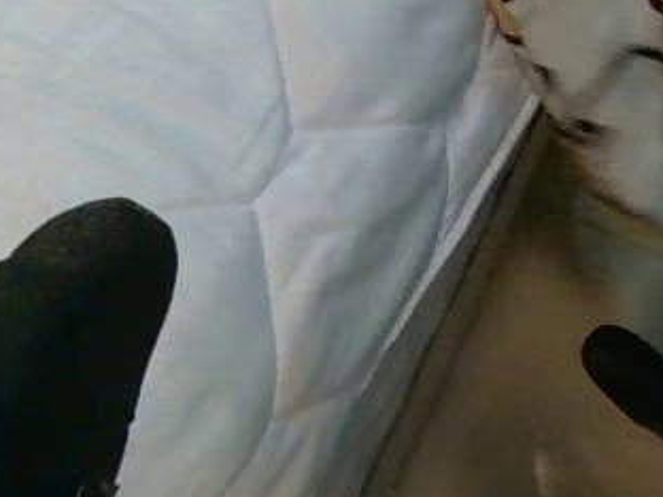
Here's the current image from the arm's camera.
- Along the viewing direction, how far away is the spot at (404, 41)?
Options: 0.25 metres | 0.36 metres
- 0.36 metres
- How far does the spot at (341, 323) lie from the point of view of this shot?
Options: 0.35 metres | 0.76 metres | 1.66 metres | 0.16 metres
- 0.35 metres
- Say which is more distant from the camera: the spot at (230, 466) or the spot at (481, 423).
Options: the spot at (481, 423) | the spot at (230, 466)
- the spot at (481, 423)
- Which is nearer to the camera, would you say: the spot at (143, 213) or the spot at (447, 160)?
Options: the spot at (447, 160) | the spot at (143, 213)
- the spot at (143, 213)
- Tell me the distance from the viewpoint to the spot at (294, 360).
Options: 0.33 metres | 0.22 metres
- 0.33 metres
